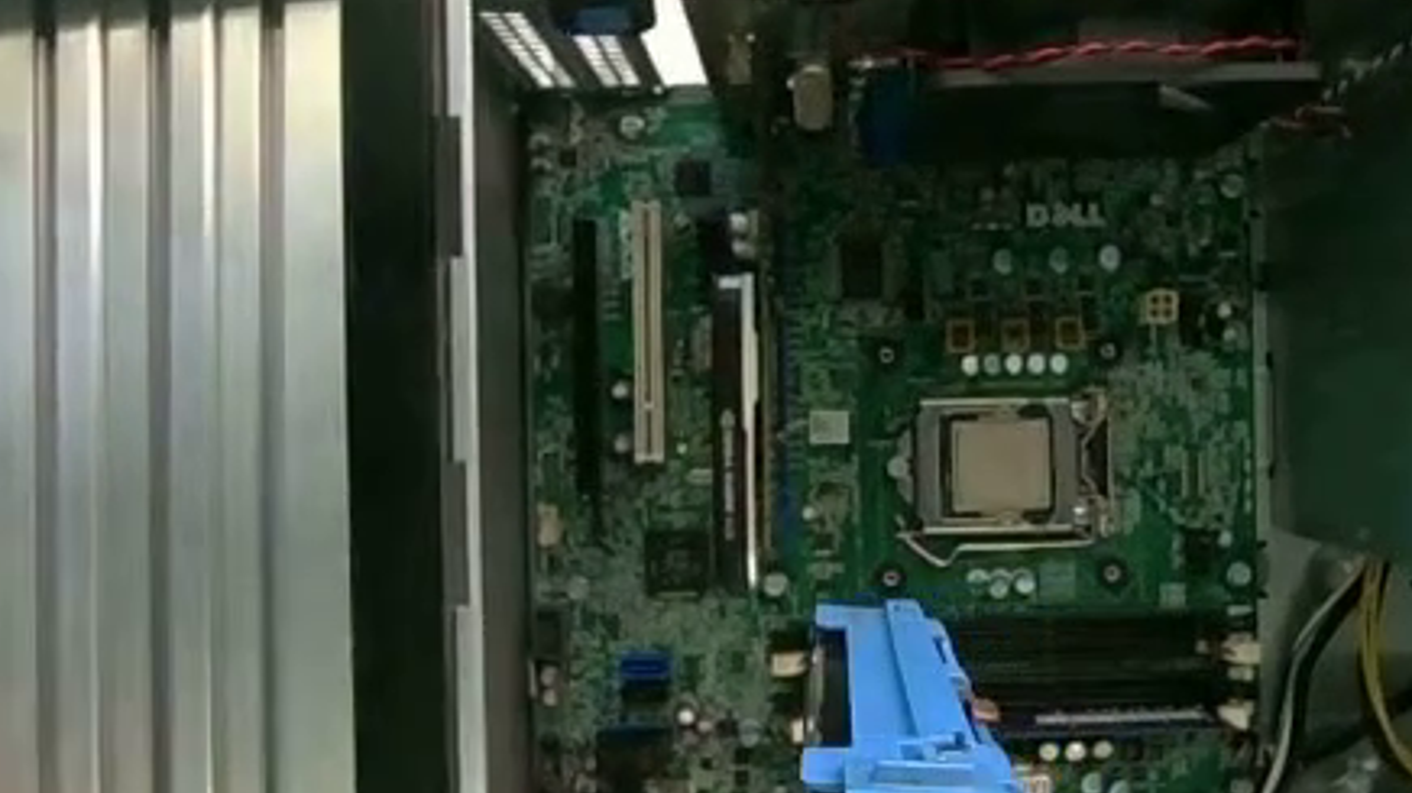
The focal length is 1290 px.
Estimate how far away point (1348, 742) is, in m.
0.438
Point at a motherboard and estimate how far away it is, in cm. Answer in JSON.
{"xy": [840, 373], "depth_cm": 43.1}
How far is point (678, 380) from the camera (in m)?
0.427
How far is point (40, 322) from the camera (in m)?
0.446
